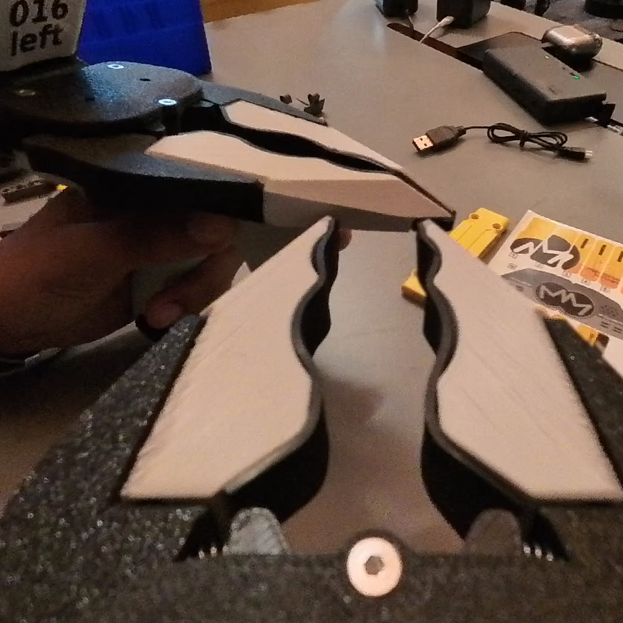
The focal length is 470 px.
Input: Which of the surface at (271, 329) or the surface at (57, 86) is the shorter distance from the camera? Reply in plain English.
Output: The surface at (271, 329) and the surface at (57, 86) differ in depth, and the closer of them is the surface at (271, 329).
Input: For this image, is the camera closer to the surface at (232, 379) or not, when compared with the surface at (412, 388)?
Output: yes
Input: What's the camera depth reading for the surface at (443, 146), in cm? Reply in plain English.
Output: The distance between the camera and the surface at (443, 146) comes out to 35.7 centimetres.
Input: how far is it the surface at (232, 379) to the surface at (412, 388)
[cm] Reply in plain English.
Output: The surface at (232, 379) and the surface at (412, 388) sit about 15.4 centimetres from each other.
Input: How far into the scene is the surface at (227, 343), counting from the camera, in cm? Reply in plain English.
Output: The z-distance from the camera to the surface at (227, 343) is 9.2 centimetres.
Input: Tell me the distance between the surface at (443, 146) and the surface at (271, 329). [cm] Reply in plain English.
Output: Going straight from the surface at (443, 146) to the surface at (271, 329) covers 31.9 centimetres.
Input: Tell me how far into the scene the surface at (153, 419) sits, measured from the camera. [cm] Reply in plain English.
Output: The camera is separated from the surface at (153, 419) by 8.0 centimetres.
